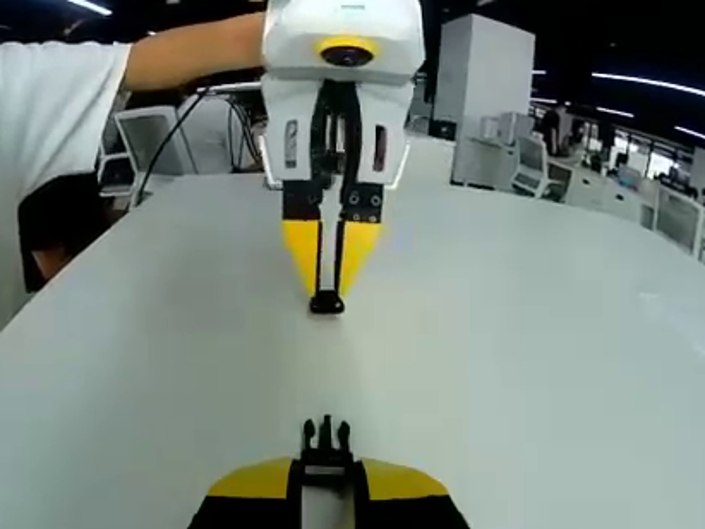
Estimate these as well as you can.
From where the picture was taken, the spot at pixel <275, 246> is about 0.319m away.
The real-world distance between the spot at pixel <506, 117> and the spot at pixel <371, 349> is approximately 4.505m.
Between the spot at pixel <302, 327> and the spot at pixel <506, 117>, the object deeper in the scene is the spot at pixel <506, 117>.
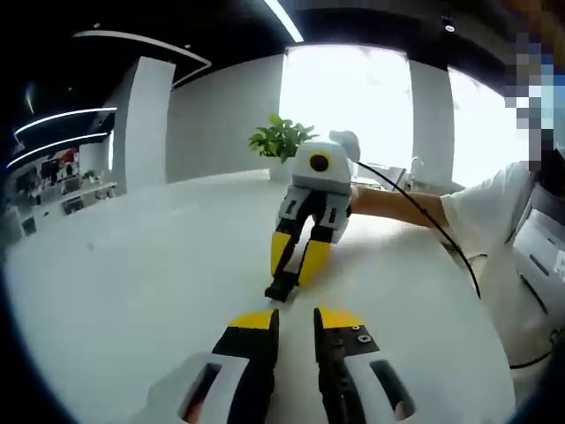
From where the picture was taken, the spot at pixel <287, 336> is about 0.128m away.
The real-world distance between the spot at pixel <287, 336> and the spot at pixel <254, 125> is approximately 2.832m.
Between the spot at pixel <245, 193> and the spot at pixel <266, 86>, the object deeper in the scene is the spot at pixel <266, 86>.
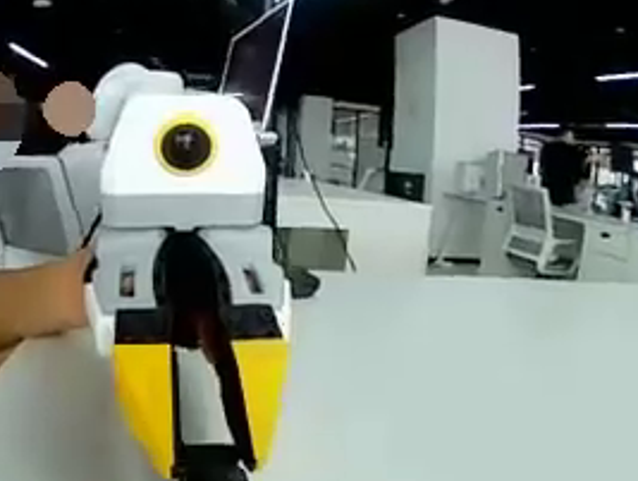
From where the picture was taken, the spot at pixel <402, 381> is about 0.345m away.
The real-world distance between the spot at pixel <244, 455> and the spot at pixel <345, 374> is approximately 0.206m.
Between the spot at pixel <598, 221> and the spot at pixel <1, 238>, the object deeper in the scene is the spot at pixel <598, 221>.
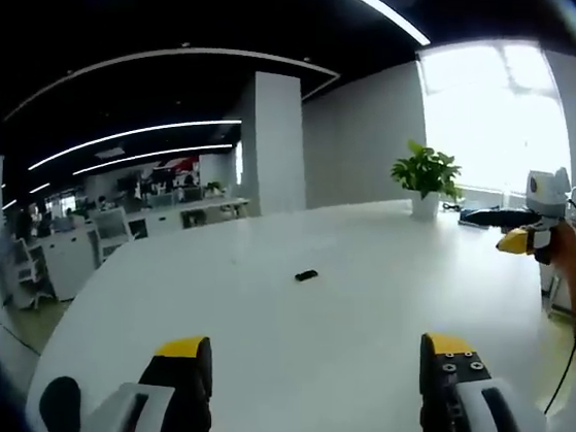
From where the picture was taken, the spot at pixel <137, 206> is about 4.261m away.
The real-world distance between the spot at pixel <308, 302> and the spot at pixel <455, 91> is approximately 2.784m.
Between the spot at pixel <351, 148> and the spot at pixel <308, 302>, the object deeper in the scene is the spot at pixel <351, 148>.
